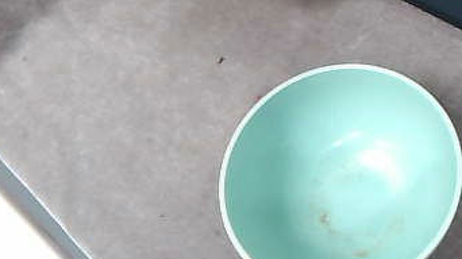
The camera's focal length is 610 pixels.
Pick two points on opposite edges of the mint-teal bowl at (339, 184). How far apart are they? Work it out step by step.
Physical span ~ 11.7 cm
Edge pixels: (226, 152), (456, 205)
Span in the image = sqrt((456 - 226)**2 + (205 - 152)**2) = 236 px
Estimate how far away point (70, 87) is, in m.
0.450
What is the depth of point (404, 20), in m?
0.380
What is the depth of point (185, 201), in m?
0.381
